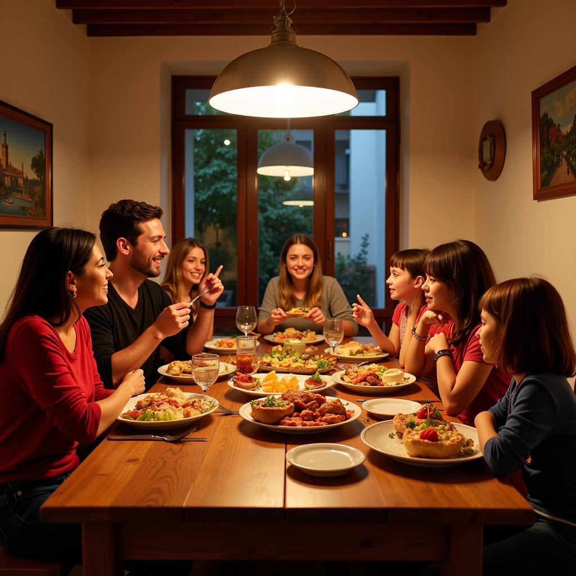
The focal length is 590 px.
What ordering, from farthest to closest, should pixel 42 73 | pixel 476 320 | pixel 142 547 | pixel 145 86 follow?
pixel 145 86 → pixel 42 73 → pixel 476 320 → pixel 142 547

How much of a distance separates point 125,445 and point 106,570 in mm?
369

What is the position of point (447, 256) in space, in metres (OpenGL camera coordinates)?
(0.58, 0.11, -2.14)

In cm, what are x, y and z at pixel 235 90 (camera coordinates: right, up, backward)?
(-20, 73, -220)

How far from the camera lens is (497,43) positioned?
404 cm

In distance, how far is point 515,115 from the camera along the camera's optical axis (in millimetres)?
3742

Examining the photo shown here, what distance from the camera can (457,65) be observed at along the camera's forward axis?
4520 millimetres

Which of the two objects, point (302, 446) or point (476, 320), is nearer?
point (302, 446)

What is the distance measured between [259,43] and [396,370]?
129 inches

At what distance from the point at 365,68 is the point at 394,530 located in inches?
164

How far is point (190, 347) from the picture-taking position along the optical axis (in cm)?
294

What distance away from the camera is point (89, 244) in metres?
1.82

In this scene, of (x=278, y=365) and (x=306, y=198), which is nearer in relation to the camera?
(x=278, y=365)

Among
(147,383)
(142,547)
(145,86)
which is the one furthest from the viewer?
(145,86)

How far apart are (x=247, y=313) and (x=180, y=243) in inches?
38.4

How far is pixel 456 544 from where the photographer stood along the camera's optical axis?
121 centimetres

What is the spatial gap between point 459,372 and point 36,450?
1.28 metres

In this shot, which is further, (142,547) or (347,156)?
(347,156)

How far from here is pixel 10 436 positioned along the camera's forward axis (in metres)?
1.66

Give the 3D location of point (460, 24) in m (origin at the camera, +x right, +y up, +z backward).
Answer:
(1.28, 1.96, -4.40)

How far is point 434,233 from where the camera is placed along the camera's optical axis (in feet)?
15.0

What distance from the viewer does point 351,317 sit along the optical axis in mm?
3865

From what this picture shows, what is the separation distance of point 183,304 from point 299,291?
1.80 meters
